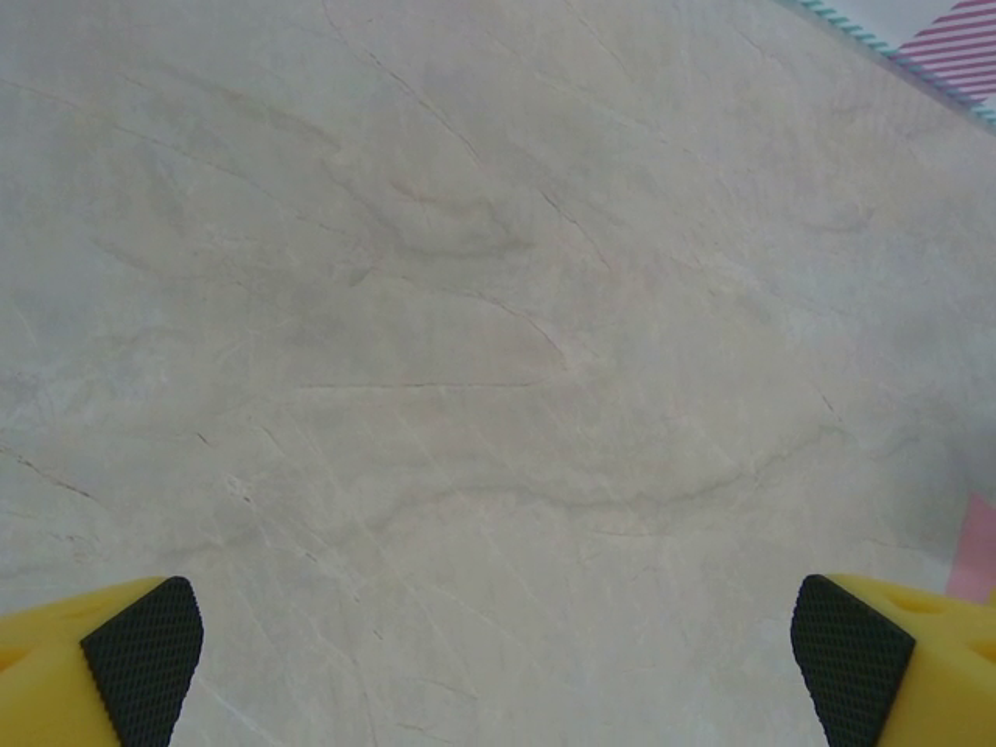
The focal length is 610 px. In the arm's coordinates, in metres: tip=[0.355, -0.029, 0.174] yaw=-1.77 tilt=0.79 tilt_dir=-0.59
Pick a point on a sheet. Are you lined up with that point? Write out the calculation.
Sheet: pixel (981, 548)
Going straight down, the gripper lands at: (344, 568)
Error right in the image ≈ 0.362 m
Error up in the image ≈ 0.003 m
Image right, in the arm's axes = (cos(yaw), sin(yaw)) = (cos(-1.77), sin(-1.77)) = (-0.198, -0.980)
Image up, in the arm's axes = (-sin(yaw), cos(yaw)) = (0.980, -0.198)
Move = error right × image right + error up × image up = 0.362 × (-0.198, -0.980) + 0.003 × (0.980, -0.198) = (-0.069, -0.355) m
New position = tip + move = (0.355, -0.029) + (-0.069, -0.355) = (0.286, -0.384) m
Distance to move = √((-0.069)² + (-0.355)²) = 0.362 m
Lined up (within 0.02 m)? 0.362 ≥ 0.02, so no
